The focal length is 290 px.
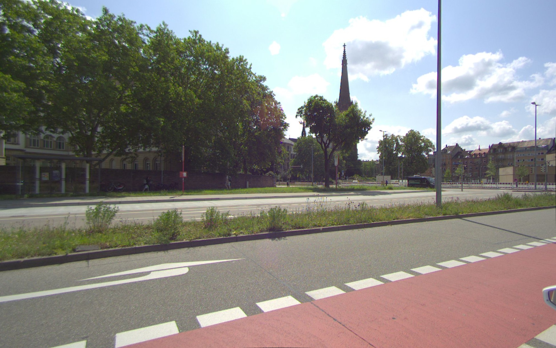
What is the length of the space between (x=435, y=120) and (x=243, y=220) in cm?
944

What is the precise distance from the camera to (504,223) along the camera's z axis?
9099 millimetres

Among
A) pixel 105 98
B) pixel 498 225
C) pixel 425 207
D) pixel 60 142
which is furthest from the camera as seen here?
pixel 60 142

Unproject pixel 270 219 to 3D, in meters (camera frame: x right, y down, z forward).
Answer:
(-0.24, 1.04, 7.12)

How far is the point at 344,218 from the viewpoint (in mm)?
8450

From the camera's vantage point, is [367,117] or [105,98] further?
[367,117]

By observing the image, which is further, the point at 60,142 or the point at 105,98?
the point at 60,142

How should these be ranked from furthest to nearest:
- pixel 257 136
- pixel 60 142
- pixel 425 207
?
pixel 60 142 > pixel 257 136 > pixel 425 207

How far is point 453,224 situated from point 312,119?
2675cm

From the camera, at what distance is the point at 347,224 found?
26.5ft

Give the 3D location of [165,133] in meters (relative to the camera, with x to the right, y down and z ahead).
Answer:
(-11.04, -3.95, 27.35)

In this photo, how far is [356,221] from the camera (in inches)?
327

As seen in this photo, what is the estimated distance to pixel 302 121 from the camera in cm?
3400

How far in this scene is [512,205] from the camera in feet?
44.3

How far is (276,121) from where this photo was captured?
45457 millimetres

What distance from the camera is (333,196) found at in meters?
22.1

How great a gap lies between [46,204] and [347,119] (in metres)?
27.6

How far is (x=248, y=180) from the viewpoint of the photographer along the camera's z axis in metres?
49.7

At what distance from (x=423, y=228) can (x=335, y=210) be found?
9.71ft

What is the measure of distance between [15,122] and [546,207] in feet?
113

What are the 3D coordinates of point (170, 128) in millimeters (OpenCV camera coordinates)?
(-10649, -4428, 27854)

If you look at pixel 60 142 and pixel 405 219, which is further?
pixel 60 142

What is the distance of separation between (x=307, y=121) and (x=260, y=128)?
57.0 feet
